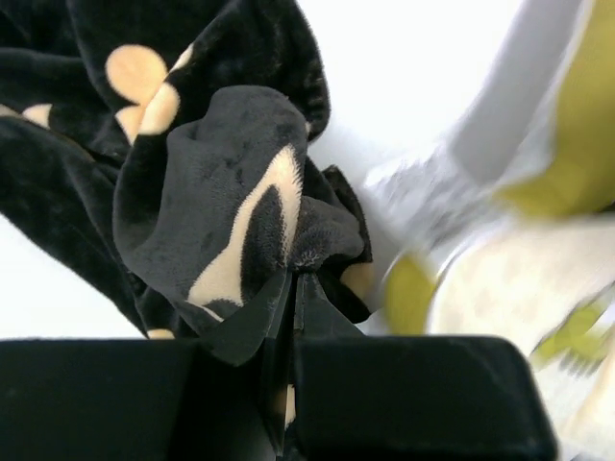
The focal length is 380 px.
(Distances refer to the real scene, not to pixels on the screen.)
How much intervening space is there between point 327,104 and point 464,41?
10.9 cm

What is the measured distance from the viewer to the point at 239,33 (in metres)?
0.268

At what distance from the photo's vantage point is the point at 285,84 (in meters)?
0.292

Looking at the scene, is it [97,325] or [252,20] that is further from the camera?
[97,325]

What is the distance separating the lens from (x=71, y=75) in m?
0.292

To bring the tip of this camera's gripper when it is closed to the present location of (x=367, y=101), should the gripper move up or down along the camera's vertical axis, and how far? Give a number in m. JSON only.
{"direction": "up", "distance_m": 0.121}

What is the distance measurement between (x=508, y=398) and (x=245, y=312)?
7.5 cm

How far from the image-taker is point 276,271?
0.456 ft

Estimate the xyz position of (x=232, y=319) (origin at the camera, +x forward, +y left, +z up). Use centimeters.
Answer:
(9.3, 1.9, -2.1)

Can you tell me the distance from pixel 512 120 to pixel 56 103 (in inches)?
13.88

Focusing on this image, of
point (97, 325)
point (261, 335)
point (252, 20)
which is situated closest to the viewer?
point (261, 335)

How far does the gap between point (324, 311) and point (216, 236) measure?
0.276ft

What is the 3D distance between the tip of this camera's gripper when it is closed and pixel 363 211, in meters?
0.173

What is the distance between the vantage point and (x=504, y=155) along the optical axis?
0.275 metres

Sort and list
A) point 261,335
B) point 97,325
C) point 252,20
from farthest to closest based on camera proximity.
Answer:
point 97,325
point 252,20
point 261,335

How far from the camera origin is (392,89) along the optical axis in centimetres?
28.6

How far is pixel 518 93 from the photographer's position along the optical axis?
0.270 m

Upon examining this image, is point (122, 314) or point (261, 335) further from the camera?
point (122, 314)

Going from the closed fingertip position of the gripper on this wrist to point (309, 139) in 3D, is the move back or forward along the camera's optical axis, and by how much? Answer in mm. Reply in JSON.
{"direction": "forward", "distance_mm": 150}

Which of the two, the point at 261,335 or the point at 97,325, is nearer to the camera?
the point at 261,335

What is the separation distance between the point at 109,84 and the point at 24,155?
99 millimetres

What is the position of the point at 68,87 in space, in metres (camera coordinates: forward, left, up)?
(0.296, 0.193, 0.118)

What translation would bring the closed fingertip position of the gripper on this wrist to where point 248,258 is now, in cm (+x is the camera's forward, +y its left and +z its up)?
(0.9, 2.0, 0.7)

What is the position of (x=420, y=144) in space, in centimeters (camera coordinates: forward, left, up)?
(29.4, -8.7, 7.2)

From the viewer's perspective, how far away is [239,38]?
26.9 centimetres

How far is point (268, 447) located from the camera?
7.9cm

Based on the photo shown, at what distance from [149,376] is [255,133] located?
15.0 centimetres
